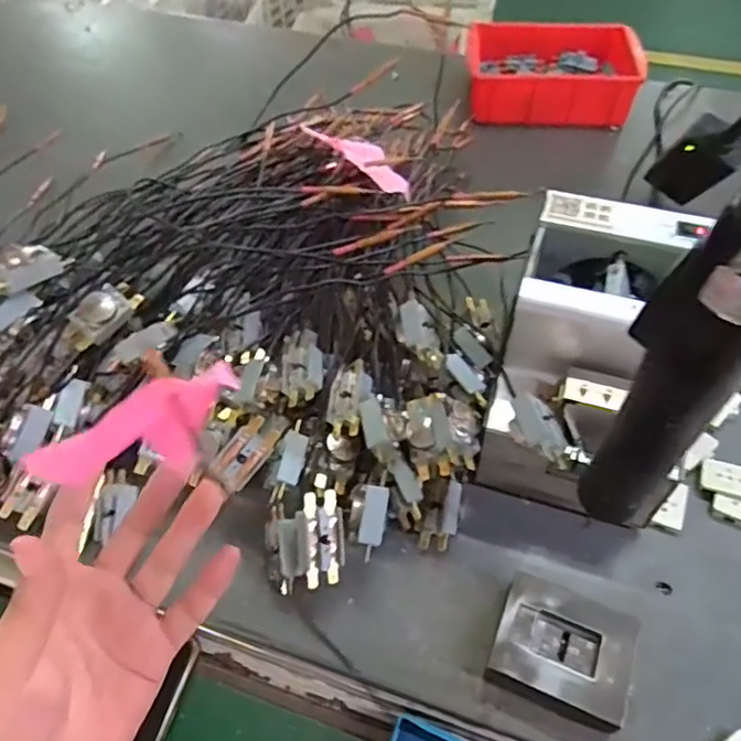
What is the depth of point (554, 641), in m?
0.373
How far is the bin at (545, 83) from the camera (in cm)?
77.1
